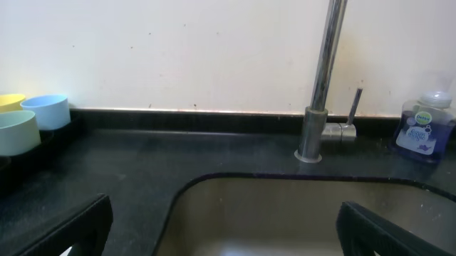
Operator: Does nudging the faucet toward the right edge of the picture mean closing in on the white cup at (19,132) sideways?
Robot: no
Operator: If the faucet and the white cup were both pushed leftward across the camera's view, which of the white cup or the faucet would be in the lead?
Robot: the white cup
